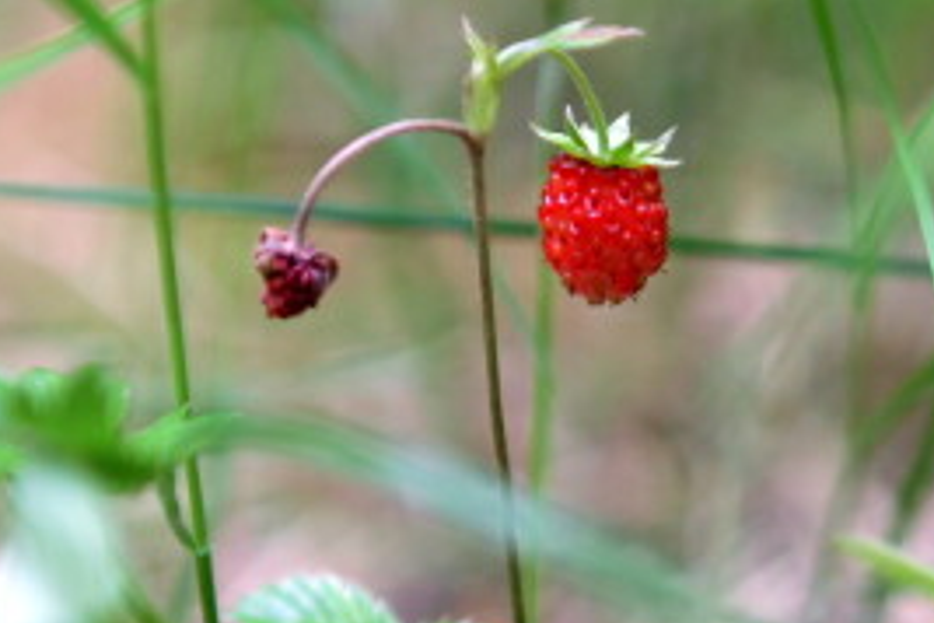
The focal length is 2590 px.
Q1. What's the camera depth reading for the red wild strawberry?
(a) 45 centimeters
(b) 22 centimeters
A1. (b)

Q2. Give the 3D distance separating the strawberry stem seen at x=505, y=505 and the red wild strawberry seen at x=603, y=211. No need to be exact.
A2. 3 centimeters.

Q3. How far away from the viewer does the strawberry stem seen at x=505, y=505 sit?
(a) 21 centimeters
(b) 34 centimeters
A3. (a)

